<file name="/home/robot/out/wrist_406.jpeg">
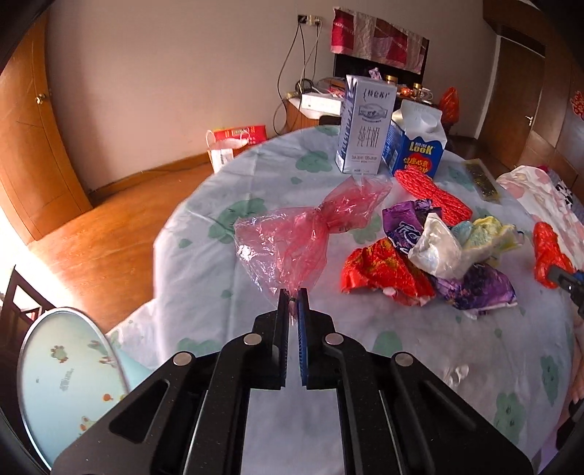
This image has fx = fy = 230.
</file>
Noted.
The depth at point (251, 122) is 1444 millimetres.
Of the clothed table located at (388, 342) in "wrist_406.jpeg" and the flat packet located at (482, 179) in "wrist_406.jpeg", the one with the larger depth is the flat packet.
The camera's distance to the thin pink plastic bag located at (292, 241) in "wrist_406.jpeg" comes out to 139 millimetres.
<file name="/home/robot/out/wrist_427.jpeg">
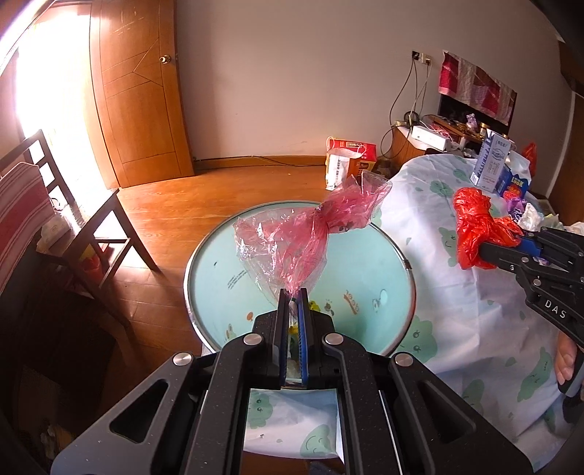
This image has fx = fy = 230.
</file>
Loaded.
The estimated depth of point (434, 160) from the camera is 411 millimetres.
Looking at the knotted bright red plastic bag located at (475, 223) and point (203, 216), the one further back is point (203, 216).
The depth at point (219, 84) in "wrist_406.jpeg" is 1156 millimetres.
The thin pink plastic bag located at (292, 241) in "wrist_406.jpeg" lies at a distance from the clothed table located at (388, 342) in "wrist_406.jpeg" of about 103 millimetres.
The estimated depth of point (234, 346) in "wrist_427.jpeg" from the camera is 72 millimetres.
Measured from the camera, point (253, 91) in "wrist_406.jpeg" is 1279 millimetres away.
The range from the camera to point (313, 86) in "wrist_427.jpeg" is 1323 millimetres.
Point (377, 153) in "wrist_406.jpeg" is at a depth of 273 millimetres.
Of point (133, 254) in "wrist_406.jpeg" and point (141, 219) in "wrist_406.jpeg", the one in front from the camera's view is point (133, 254) in "wrist_406.jpeg".
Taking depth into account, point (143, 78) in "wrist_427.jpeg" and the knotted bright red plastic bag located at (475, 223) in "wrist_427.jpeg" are 1866 millimetres apart.
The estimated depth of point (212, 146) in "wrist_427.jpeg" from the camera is 1608 millimetres.
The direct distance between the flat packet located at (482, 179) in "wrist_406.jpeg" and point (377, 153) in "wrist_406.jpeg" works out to 229 millimetres.
